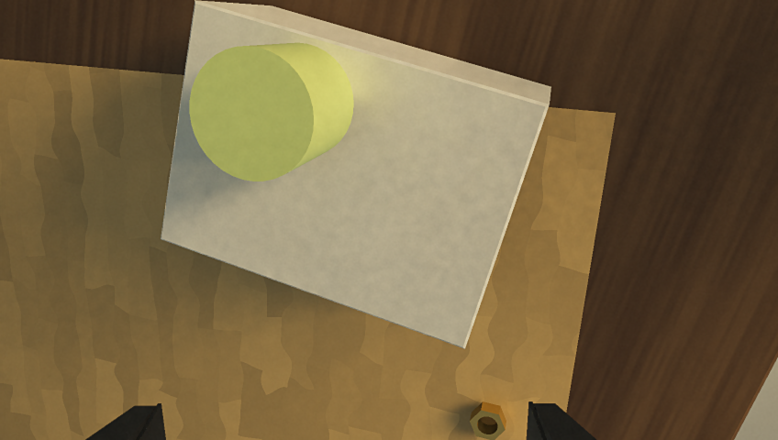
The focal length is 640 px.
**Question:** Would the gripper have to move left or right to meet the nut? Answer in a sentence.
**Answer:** For the nut, it's right.

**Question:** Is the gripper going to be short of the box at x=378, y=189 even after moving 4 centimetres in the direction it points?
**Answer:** Yes.

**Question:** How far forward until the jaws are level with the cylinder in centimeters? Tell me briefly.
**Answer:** 4.1 centimetres.

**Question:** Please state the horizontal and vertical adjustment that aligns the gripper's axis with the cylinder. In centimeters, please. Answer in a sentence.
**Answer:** You'd go 2.0 centimetres to the left and 6.2 centimetres up.

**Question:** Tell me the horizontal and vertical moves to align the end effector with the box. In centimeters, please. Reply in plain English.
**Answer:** 0.6 centimetres to the right and 3.5 centimetres up to line up with the box.

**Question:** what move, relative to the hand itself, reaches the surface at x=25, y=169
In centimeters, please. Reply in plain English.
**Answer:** Should be 15.7 centimetres to the left, 1.8 centimetres up and 16.8 centimetres forward.

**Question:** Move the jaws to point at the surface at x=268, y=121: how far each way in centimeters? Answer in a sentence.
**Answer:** Slide 2.1 centimetres to the left and 5.9 centimetres up.

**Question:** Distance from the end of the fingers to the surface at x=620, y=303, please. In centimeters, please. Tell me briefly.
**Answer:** About 14.4 centimetres straight-line.

